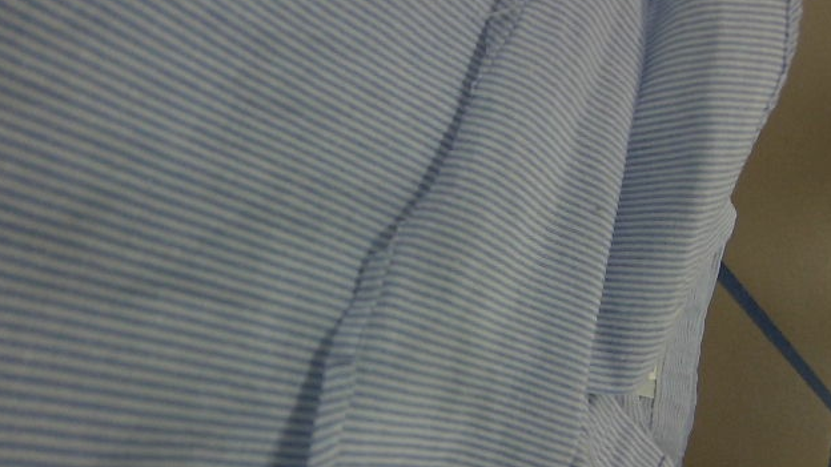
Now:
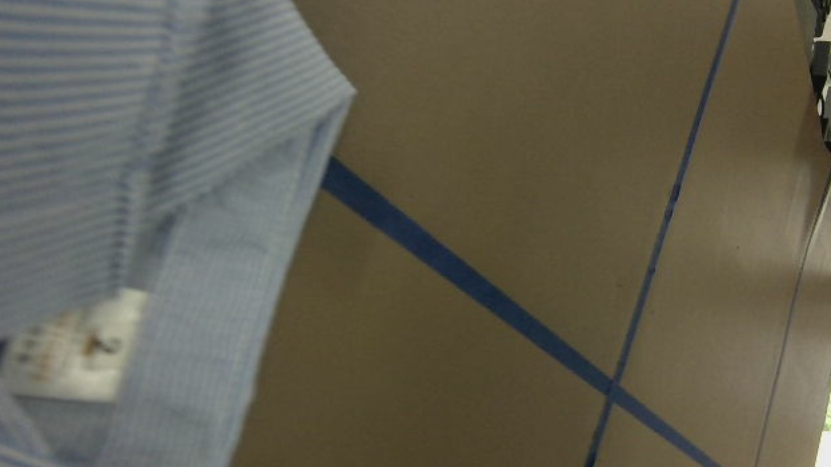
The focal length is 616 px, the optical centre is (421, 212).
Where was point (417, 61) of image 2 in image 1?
[753, 187]
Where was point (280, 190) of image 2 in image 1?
[709, 277]
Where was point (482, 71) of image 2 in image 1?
[780, 185]
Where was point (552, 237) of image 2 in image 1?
[811, 294]
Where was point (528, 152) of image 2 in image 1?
[800, 235]
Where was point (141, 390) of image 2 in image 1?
[663, 393]
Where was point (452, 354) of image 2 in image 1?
[765, 379]
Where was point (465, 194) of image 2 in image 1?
[772, 269]
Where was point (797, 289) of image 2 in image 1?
out of view
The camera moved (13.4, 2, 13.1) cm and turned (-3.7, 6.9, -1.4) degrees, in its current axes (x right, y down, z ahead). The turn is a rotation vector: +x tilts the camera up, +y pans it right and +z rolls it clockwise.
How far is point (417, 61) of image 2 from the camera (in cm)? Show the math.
Same point in image 1: (753, 187)
Lens distortion: small
Corrected for the turn = (753, 187) rotated by (3.7, -6.9, 1.4) degrees = (665, 156)
Disparity in x = 665 - 417 = 248 px
Pixels from centre = 665 - 421 = 244 px
Depth = (focal length * move right - pixels from centre * move ahead) / disparity = (616 * 13.4 - 244 * 13.1) / 248 = (8254.4 - 3196.4) / 248 = 5058 / 248 = 20.4 cm
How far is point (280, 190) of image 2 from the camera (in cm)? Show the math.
Same point in image 1: (709, 277)
Lens distortion: small
Corrected for the turn = (709, 277) rotated by (3.7, -6.9, 1.4) degrees = (621, 241)
Disparity in x = 621 - 280 = 341 px
Pixels from centre = 621 - 421 = 200 px
Depth = (focal length * move right - pixels from centre * move ahead) / disparity = (616 * 13.4 - 200 * 13.1) / 341 = (8254.4 - 2620) / 341 = 5634.4 / 341 = 16.5 cm
